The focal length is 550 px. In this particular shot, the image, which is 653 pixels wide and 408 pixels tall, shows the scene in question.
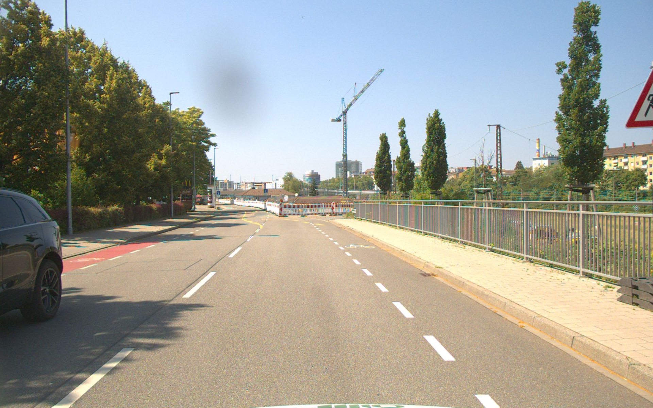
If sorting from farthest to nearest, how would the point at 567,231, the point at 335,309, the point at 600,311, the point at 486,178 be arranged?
the point at 486,178, the point at 567,231, the point at 335,309, the point at 600,311

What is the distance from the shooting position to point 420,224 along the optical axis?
22.7 metres

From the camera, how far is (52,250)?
7.11 metres

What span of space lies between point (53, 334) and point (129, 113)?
28.0 meters

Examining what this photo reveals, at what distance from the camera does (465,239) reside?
17.0 metres

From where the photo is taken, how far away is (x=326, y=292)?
9.22 m

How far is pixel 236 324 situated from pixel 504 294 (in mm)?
4172

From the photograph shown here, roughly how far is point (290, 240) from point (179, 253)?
17.8 feet

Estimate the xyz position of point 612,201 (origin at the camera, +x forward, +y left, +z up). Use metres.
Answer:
(8.94, -4.56, -0.01)

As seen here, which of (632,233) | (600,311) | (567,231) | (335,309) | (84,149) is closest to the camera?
(600,311)

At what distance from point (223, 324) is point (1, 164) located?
64.4 ft

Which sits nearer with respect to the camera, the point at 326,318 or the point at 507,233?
the point at 326,318

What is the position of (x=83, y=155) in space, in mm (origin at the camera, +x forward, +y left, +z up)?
(31604, 14279, 2485)

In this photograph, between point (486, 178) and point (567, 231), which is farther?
point (486, 178)

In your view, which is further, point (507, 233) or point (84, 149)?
point (84, 149)

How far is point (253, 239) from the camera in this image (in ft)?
70.8

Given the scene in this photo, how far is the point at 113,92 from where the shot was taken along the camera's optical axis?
32.0m

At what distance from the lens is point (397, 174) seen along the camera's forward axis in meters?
34.5

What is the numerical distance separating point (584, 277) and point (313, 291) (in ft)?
15.8

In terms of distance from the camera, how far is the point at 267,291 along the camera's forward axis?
9242 millimetres

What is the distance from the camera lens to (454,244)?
16.7 m

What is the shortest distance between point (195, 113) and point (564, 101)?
68.9 metres

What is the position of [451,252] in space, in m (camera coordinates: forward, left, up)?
(14.70, -3.21, -1.31)
